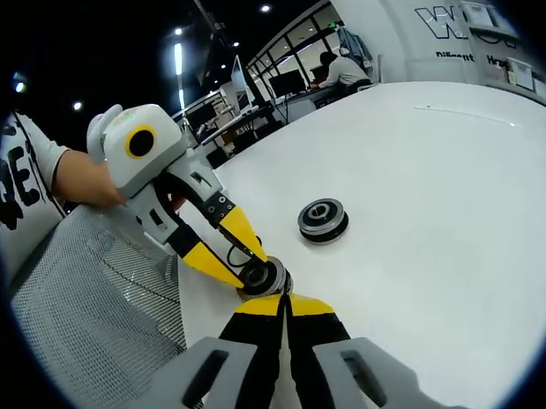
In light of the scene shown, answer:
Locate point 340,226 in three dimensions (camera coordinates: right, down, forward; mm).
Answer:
(55, 18, 145)

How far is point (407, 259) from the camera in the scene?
0.328 ft

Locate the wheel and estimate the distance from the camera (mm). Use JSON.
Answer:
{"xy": [266, 278], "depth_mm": 127}

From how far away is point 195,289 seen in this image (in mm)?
179

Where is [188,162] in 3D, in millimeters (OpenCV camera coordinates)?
(-81, -40, 162)

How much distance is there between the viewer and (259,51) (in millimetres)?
3531

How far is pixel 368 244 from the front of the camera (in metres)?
0.129

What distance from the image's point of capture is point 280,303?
9.5cm

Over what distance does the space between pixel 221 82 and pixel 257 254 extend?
5229 millimetres

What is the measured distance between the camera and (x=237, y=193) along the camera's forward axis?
0.336 metres

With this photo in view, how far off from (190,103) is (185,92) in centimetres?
49.2

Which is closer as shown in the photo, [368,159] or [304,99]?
[368,159]

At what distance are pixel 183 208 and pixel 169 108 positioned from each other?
4.993 meters

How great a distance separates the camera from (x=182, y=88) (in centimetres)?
344.5

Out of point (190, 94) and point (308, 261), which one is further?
point (190, 94)

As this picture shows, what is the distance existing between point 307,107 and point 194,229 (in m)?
2.115

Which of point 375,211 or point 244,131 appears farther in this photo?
point 244,131

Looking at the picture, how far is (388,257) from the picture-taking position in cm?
11.0
